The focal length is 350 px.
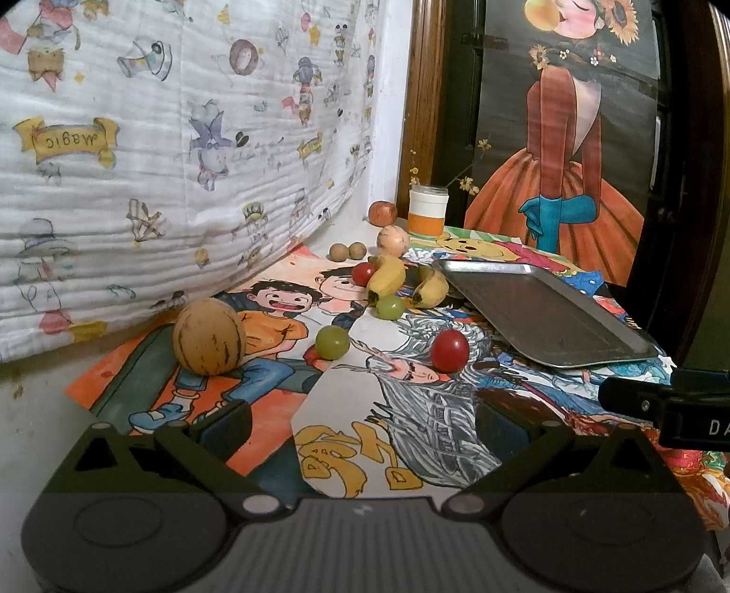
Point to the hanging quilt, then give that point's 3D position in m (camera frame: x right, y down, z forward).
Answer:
(172, 156), at (-0.136, -0.101, 0.207)

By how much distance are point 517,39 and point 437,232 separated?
27.74 inches

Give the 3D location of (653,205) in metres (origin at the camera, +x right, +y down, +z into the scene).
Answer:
(0.922, -0.312, 0.813)

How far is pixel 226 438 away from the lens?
0.106 meters

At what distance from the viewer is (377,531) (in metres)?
0.050

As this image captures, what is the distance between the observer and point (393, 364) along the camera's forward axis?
0.863ft

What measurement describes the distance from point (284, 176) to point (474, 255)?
41.2 cm

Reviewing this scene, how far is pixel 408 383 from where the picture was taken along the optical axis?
239 mm

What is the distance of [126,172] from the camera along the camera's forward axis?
174 mm

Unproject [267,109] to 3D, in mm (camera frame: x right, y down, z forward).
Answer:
(-93, -182, 296)

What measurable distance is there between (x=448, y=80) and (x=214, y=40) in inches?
34.37

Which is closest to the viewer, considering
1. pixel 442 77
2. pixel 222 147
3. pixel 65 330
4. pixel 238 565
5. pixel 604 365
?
pixel 238 565

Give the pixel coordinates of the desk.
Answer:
[30,416]

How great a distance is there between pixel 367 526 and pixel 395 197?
825mm

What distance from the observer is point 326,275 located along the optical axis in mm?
448

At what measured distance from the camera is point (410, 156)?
0.773m

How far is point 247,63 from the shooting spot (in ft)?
0.795

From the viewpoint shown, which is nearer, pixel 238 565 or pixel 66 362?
pixel 238 565

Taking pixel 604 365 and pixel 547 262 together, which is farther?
pixel 547 262
